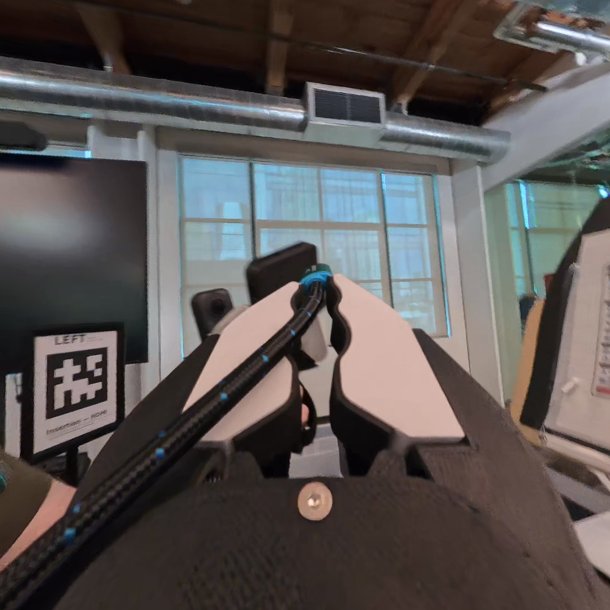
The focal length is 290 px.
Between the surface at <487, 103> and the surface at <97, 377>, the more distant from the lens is the surface at <487, 103>.
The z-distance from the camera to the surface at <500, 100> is 2.93 meters.
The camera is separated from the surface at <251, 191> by 3.13 meters.
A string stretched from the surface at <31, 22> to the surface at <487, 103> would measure 4.21 meters.
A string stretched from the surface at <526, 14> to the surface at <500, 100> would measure 1.18 meters.
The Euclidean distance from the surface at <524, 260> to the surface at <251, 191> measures 3.66 meters.
